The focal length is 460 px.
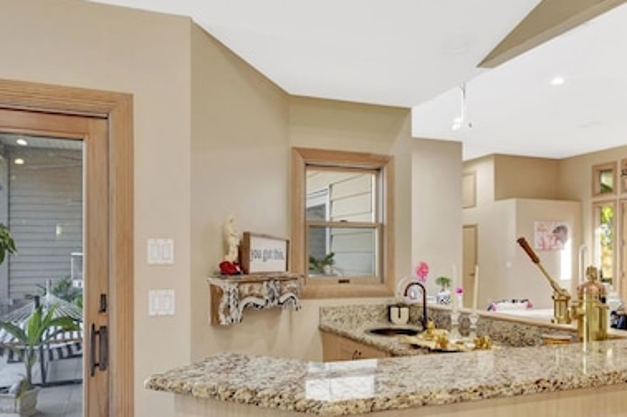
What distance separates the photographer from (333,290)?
338 centimetres

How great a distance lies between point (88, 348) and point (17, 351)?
332 mm

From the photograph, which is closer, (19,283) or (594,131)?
(19,283)

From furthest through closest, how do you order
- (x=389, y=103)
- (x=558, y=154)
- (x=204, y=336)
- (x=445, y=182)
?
(x=558, y=154), (x=445, y=182), (x=389, y=103), (x=204, y=336)

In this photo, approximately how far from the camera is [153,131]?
2.16 meters

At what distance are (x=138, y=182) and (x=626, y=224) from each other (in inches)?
287

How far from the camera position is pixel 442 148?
6208 millimetres

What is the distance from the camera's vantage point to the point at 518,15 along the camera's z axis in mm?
2479

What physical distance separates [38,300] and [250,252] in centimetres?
109

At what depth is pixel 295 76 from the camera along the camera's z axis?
3056 millimetres

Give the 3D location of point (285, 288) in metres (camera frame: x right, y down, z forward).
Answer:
(-0.18, 0.51, 2.86)

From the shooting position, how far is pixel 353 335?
9.79ft

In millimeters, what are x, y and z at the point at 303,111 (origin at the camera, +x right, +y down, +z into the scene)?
(-83, -680, 3408)

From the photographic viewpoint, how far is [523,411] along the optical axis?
3.75 ft

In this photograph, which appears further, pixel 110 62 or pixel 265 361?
pixel 110 62

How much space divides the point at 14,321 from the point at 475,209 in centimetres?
696

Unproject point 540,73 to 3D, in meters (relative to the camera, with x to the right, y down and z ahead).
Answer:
(1.90, -1.11, 4.19)

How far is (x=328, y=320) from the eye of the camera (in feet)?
10.8

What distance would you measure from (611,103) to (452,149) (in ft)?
5.77

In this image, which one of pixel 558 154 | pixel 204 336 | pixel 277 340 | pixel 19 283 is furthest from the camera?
pixel 558 154

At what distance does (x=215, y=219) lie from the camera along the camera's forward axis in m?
2.52

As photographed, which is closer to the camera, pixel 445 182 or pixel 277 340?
pixel 277 340

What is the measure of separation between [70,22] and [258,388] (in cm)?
190
